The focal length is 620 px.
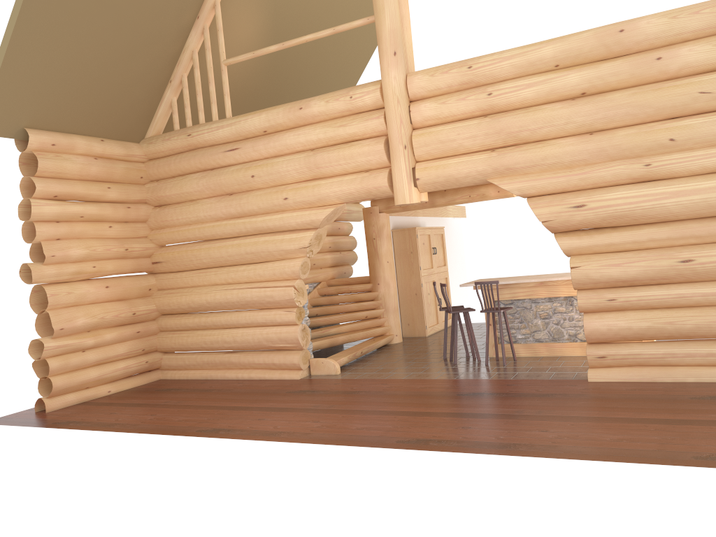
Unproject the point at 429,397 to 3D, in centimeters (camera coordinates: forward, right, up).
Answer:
(800, 93, -167)

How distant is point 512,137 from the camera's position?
8375 mm

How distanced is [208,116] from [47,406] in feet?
20.5

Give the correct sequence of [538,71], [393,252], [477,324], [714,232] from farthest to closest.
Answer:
1. [477,324]
2. [393,252]
3. [538,71]
4. [714,232]

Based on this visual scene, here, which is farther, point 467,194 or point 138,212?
point 467,194

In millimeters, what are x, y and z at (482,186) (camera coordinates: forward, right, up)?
(11950, 2392, 1583)

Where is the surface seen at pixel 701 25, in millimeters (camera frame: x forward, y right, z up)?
(7304, 4048, 2862)

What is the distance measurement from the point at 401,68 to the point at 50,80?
5294mm

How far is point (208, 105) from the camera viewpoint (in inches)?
486

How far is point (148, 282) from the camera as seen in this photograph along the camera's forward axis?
37.7 feet

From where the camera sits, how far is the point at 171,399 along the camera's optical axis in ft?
31.3

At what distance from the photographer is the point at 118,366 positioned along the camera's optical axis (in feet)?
35.1

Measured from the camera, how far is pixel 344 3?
45.0 feet

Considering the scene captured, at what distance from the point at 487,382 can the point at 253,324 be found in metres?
4.14

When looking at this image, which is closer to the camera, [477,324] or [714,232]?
[714,232]

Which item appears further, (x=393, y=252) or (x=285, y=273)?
(x=393, y=252)

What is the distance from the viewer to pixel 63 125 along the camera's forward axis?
10023 mm

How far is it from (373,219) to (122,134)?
5109mm

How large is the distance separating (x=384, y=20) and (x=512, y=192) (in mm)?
3135

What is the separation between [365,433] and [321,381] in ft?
10.4

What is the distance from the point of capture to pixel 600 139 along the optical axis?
7834 mm

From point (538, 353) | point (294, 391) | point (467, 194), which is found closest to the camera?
point (294, 391)

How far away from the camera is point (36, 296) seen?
9960mm
